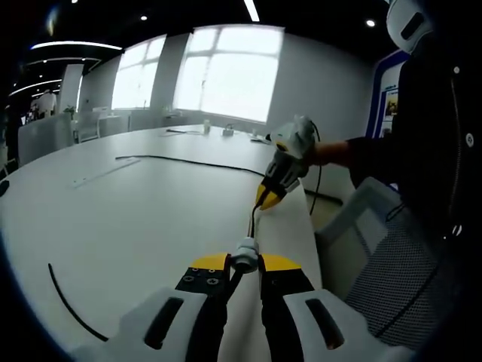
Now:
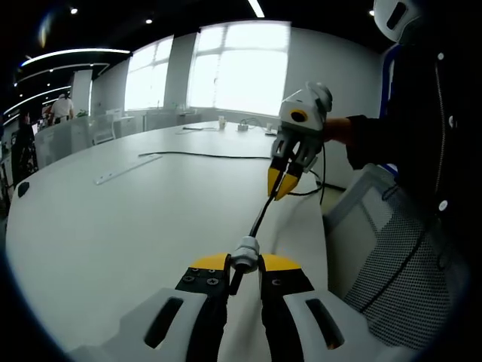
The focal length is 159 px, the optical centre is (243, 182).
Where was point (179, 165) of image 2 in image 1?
[159, 171]
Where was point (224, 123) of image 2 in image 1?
[209, 127]
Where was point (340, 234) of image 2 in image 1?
[334, 252]
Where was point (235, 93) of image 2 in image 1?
[222, 97]
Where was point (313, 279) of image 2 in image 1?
hidden
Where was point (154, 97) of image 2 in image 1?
[141, 97]
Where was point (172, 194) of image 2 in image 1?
[148, 204]
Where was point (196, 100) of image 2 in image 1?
[182, 102]
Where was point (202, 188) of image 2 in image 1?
[183, 199]
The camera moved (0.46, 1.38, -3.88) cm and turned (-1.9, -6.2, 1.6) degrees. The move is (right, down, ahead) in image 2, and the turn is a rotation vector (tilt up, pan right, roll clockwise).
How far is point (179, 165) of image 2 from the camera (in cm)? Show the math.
In image 1: (159, 171)
Lens distortion: too large to triangulate
Depth ~ 50.4 cm
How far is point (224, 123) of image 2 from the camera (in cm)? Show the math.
In image 1: (209, 127)
Lens distortion: small
Without the rotation = (209, 127) rotated by (1.9, 6.2, -1.6) degrees = (225, 123)
Parallax in x = 225 - 224 = 1 px, too small to triangulate
Depth ~ 151.8 cm
